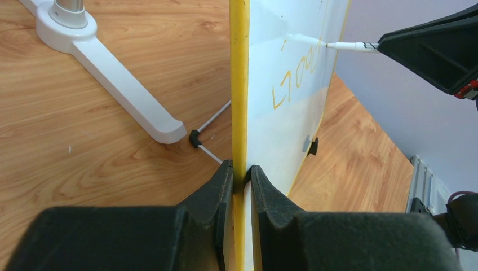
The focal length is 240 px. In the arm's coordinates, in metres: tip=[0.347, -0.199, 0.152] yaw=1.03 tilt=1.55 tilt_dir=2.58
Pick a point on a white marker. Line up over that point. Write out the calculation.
White marker: at (367, 47)
Where the gripper would land: (242, 168)
Error right in the picture: about 0.119 m
Error up in the picture: about 0.157 m
Picture right, in the arm's axes = (cos(yaw), sin(yaw)) = (cos(1.03), sin(1.03)) = (0.515, 0.857)
Picture up, in the arm's axes = (-sin(yaw), cos(yaw)) = (-0.857, 0.515)
Move = error right * picture right + error up * picture up = 0.119 * (0.515, 0.857) + 0.157 * (-0.857, 0.515) = (-0.073, 0.183) m
Goal = tip + move = (0.347, -0.199) + (-0.073, 0.183) = (0.274, -0.016) m
Distance to move = sqrt((-0.073)^2 + 0.183^2) = 0.197 m
Already lined up (within 0.02 m)? 0.197 >= 0.02, so no
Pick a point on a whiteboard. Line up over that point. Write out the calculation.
Whiteboard: at (292, 25)
Where the gripper would land: (242, 168)
Error right in the picture: about -0.005 m (measured in the arm's xy plane; from this camera angle, the point appears right of the landing spot)
Error up in the picture: about 0.060 m
Picture right, in the arm's axes = (cos(yaw), sin(yaw)) = (cos(1.03), sin(1.03)) = (0.515, 0.857)
Picture up, in the arm's axes = (-sin(yaw), cos(yaw)) = (-0.857, 0.515)
Move = error right * picture right + error up * picture up = -0.005 * (0.515, 0.857) + 0.060 * (-0.857, 0.515) = (-0.054, 0.027) m
Goal = tip + move = (0.347, -0.199) + (-0.054, 0.027) = (0.293, -0.172) m
Distance to move = sqrt((-0.054)^2 + 0.027^2) = 0.060 m
Already lined up (within 0.02 m)? 0.060 >= 0.02, so no
